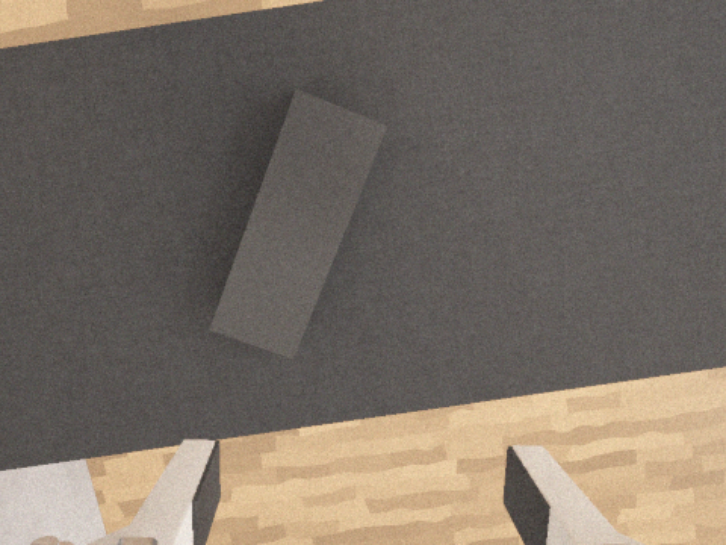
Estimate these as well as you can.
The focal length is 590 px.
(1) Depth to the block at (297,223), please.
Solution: 12.1 inches or so.
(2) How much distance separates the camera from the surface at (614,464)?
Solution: Around 15.9 inches.
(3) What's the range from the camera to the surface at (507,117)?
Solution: It's 13.2 inches away.
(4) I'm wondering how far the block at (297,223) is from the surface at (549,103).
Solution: The distance is about 6.2 inches.
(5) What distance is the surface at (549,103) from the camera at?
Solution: It's about 13.2 inches away.
